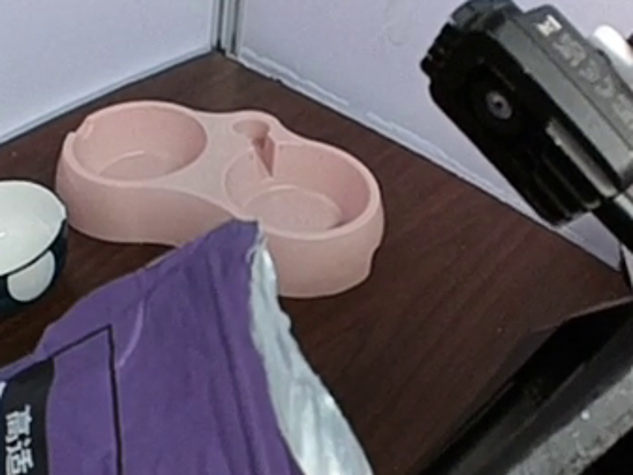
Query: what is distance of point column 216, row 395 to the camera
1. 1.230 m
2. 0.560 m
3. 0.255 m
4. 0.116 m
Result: 4.
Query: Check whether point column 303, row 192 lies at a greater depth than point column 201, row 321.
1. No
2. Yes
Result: 2.
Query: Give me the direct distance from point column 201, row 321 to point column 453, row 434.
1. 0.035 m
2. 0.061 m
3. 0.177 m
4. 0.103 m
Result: 2.
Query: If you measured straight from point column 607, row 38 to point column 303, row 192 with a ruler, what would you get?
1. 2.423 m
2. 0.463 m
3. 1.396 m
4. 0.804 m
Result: 2.
